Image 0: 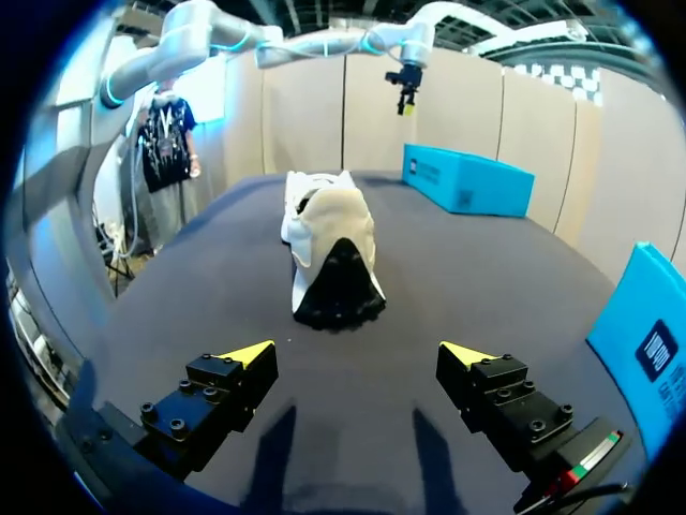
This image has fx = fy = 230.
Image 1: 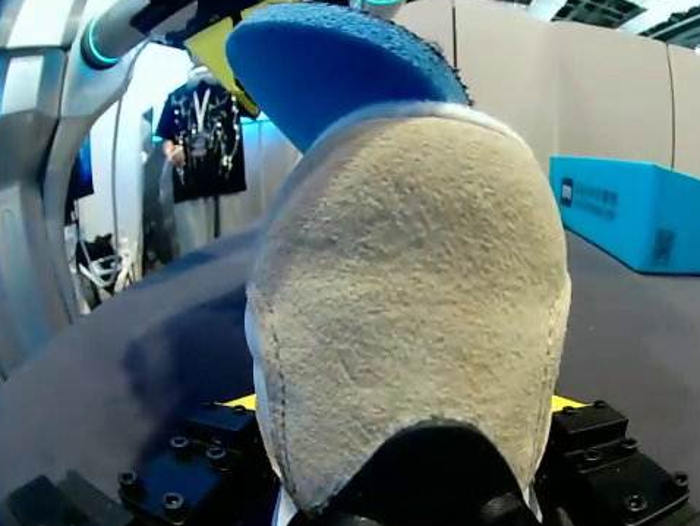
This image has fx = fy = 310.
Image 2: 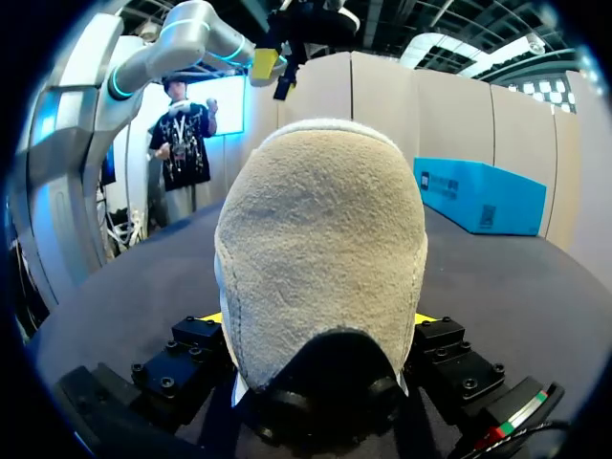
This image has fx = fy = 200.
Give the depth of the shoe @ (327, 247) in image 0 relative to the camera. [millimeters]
170 millimetres

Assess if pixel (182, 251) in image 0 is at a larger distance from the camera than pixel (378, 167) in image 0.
nope

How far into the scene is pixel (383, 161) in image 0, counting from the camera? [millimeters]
1734 millimetres

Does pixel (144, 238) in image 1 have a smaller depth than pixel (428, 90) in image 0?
nope

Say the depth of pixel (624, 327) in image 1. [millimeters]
167 millimetres

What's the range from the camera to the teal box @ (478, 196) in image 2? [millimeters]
291 millimetres

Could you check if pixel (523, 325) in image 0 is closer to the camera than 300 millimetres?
yep

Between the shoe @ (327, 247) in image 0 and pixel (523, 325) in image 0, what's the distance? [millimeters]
231 millimetres

